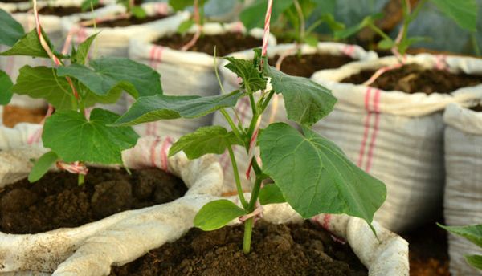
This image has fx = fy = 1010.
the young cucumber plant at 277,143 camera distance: 1.07 m
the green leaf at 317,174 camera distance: 1.06 m
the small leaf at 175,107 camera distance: 1.09 m
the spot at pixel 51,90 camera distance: 1.38 m
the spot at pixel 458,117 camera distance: 1.62 m
